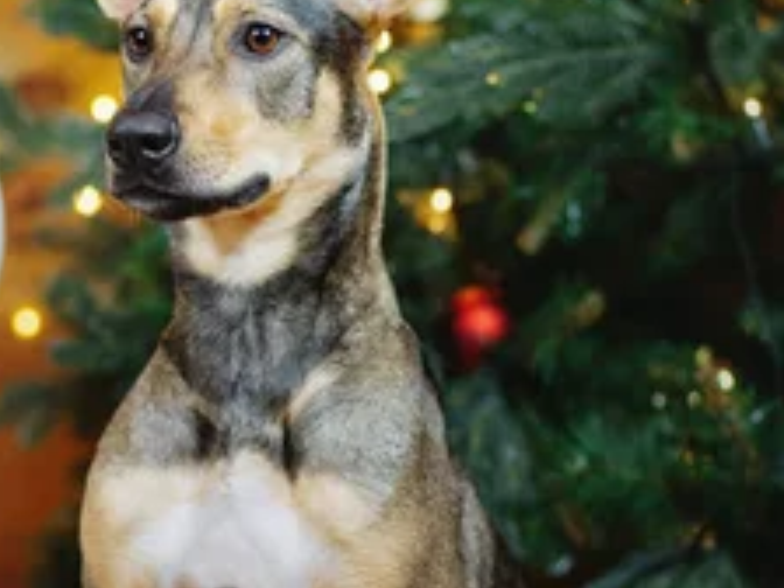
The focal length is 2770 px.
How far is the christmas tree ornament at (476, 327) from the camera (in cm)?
277.3
